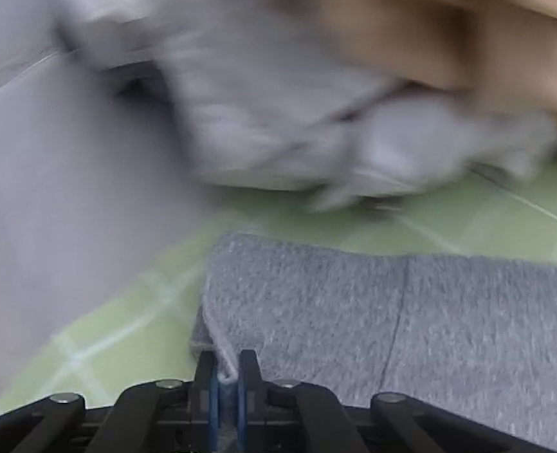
[request] Find the depth of pixel column 556, row 135. (in cm) No need to be exact.
[reply] 20
[request] Quick one: depth of pixel column 288, row 18, in cm? No need to be exact.
[reply] 17
[request] Of pixel column 395, row 44 and pixel column 325, row 247, which is a longer way from the camera?
[reply] pixel column 325, row 247
